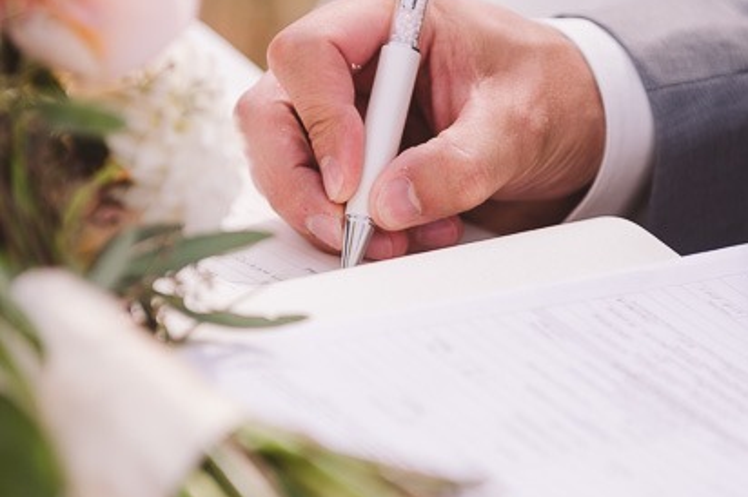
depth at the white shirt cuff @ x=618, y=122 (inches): 28.0
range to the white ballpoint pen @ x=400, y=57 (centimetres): 66.7
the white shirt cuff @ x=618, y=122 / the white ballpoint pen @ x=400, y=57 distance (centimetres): 8.8
